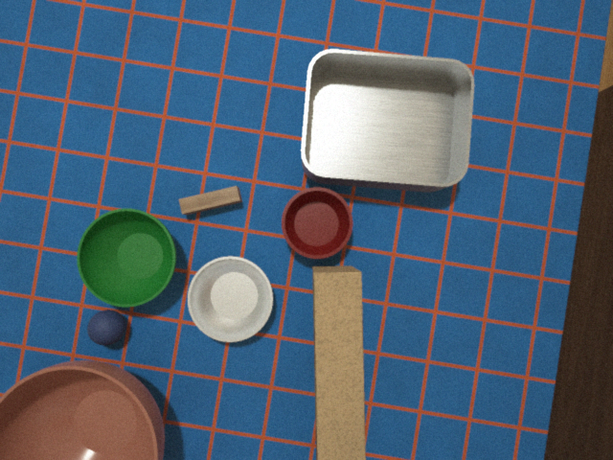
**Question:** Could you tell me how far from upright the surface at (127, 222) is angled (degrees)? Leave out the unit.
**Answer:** 40

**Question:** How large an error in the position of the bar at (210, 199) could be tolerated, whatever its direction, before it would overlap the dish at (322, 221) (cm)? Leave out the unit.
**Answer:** 5

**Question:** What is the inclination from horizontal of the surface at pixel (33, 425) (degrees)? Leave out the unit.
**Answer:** 49

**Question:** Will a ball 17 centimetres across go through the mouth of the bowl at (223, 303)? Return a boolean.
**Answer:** false

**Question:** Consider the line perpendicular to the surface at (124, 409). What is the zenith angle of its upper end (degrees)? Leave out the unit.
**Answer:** 0

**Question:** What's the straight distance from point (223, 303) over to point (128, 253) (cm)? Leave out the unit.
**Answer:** 13

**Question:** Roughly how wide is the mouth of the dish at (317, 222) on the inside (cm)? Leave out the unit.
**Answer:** 7

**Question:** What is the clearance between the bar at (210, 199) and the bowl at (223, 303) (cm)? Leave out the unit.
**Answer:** 6

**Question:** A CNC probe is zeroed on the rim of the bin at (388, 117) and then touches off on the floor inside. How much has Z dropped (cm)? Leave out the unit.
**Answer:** 5

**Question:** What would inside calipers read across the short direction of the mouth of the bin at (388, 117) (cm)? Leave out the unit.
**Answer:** 13

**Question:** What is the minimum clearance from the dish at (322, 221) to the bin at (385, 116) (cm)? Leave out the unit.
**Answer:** 1

